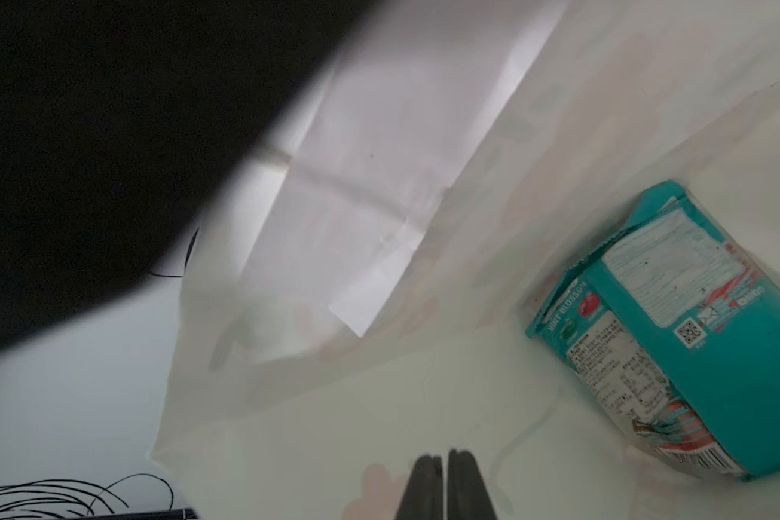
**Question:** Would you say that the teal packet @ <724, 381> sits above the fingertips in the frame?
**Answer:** Yes.

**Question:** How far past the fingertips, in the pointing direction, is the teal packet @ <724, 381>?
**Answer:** 8.6 cm.

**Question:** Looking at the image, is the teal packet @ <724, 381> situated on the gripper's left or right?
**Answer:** Right.

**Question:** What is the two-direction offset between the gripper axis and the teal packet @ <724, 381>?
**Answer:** 13.6 cm right and 5.6 cm down.

